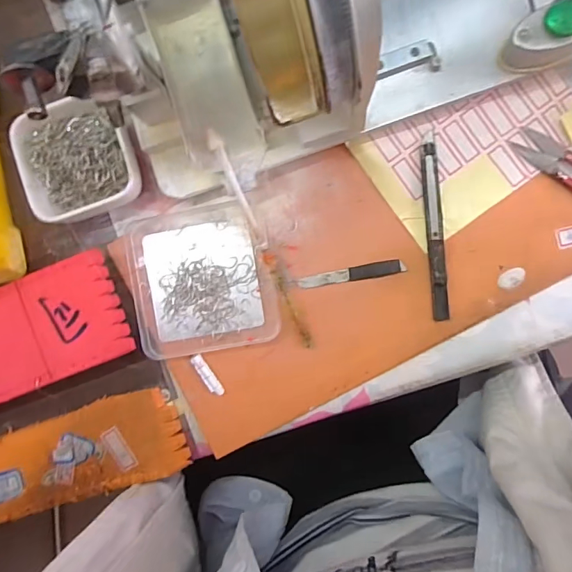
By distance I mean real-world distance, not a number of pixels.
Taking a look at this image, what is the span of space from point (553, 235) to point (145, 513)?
354 mm

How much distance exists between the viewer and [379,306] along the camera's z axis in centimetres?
32.8

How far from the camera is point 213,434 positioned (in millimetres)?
339

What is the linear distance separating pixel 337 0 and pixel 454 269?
8.39 inches

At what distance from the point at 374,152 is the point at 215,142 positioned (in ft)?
0.37

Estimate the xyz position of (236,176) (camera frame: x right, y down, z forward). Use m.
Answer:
(-0.034, -0.076, 0.316)

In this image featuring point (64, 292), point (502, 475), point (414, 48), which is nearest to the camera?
point (502, 475)

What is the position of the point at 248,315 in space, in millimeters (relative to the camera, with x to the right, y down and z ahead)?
(-28, 23, 338)

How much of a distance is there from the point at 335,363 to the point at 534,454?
147mm

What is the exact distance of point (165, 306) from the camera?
34.6 cm

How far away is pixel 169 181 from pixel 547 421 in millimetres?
326

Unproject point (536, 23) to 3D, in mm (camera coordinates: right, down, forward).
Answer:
(155, -161, 274)

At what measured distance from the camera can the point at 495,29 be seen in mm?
301

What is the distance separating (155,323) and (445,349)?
22.1 cm

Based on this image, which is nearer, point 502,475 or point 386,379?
point 502,475

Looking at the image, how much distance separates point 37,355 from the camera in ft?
1.11

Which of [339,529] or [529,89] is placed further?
[339,529]

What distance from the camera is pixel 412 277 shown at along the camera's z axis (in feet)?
1.06

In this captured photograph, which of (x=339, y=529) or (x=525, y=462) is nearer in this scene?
(x=525, y=462)

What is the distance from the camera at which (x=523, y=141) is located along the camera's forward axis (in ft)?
1.03

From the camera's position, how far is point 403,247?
32.5 centimetres

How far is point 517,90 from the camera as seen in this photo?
315 mm

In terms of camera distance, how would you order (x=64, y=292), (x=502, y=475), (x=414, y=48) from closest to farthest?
1. (x=502, y=475)
2. (x=414, y=48)
3. (x=64, y=292)
